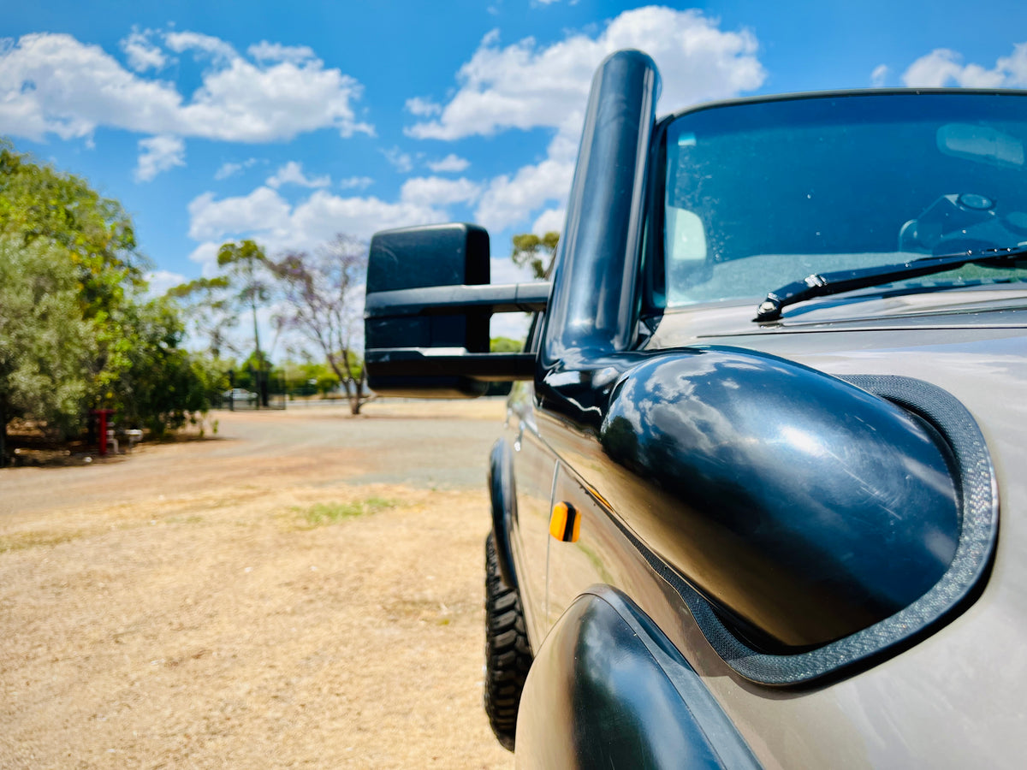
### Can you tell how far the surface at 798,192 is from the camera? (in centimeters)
approx. 155.7 centimeters

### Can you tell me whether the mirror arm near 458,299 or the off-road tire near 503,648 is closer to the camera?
the mirror arm

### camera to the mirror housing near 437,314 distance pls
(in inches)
approx. 58.5 inches

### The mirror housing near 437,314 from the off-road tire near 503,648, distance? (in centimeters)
approx. 113.6 centimeters

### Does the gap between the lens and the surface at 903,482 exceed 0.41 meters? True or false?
true

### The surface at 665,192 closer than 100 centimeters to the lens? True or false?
false

